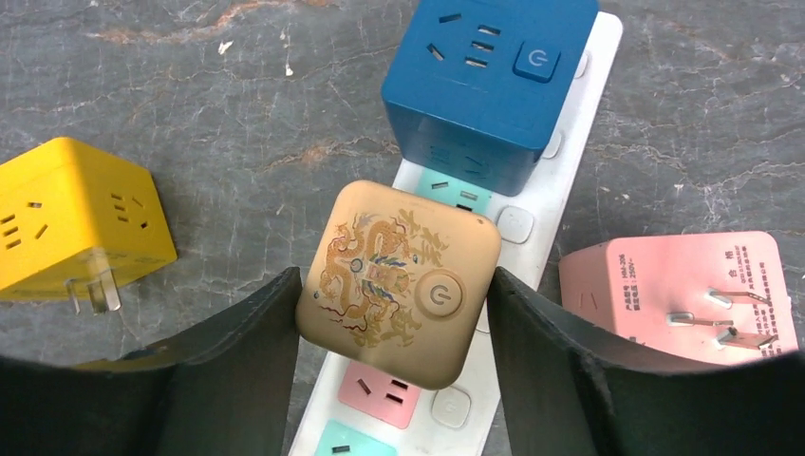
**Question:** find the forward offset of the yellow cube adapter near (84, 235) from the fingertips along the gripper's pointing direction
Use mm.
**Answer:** 30 mm.

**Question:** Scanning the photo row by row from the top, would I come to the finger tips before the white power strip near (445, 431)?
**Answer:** Yes.

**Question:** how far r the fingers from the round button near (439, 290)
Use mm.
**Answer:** 29 mm.

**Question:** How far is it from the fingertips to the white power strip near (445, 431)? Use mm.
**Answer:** 76 mm.

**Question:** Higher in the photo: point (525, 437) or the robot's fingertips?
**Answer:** The robot's fingertips.

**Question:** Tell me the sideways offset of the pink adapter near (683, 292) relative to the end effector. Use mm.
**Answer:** Right 100 mm.

